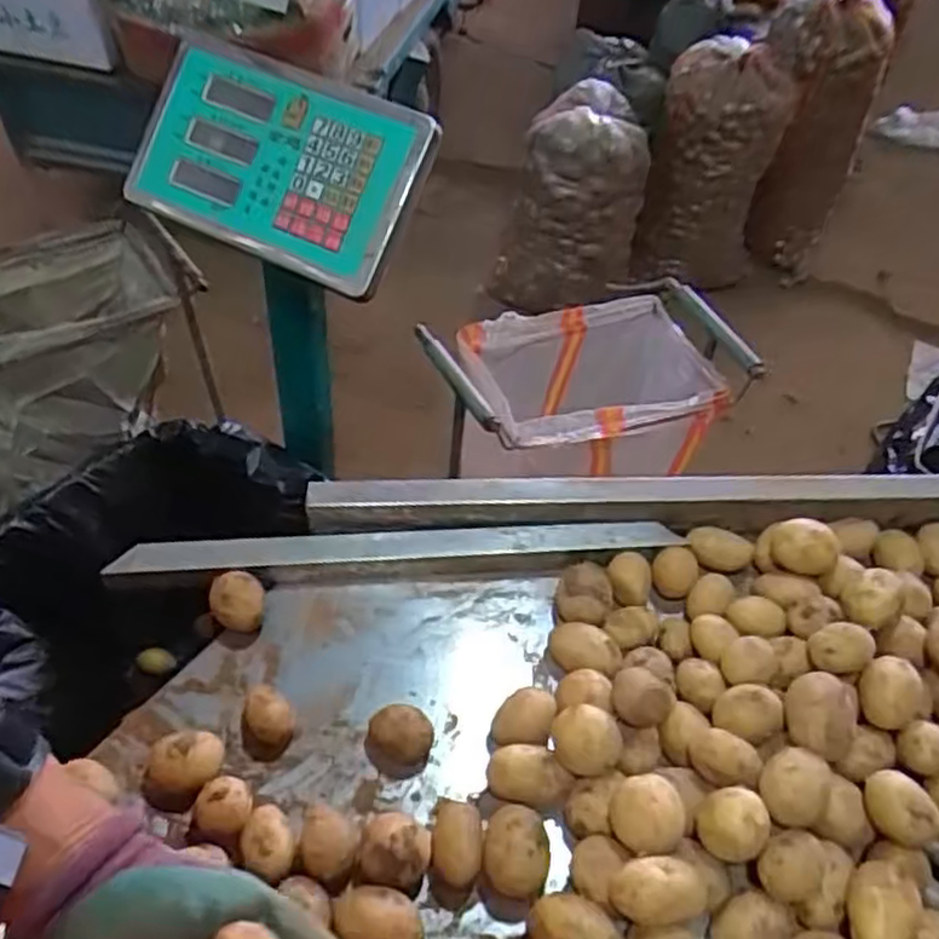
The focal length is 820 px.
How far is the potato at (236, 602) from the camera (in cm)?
60.0
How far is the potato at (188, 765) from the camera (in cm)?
52.2
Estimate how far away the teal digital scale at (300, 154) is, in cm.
66.1
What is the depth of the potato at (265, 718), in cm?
54.4
